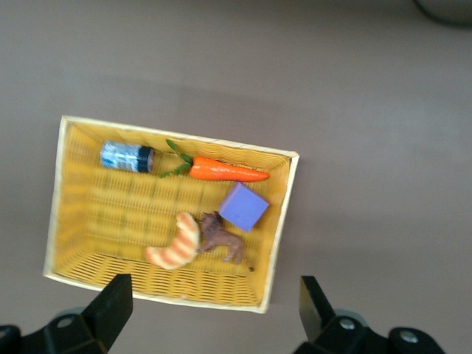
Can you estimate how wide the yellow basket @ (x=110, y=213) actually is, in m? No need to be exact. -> 0.38 m or so.
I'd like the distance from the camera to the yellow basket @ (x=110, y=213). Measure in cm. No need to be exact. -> 54 cm from the camera.
